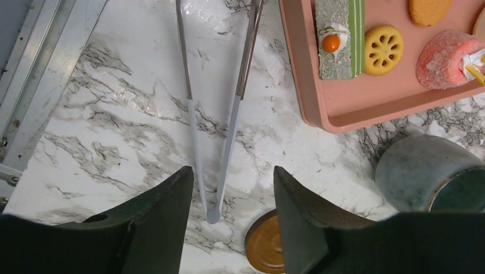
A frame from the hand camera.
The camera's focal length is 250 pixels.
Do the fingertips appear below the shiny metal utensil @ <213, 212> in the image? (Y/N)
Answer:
N.
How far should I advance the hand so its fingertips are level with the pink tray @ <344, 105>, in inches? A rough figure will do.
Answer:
The pink tray @ <344, 105>: 4in.
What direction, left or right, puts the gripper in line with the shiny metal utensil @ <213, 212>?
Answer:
Left, judging by the image.
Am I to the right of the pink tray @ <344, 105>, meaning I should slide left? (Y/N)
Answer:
N
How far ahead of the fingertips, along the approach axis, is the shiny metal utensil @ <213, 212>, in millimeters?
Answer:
Looks like 44mm.
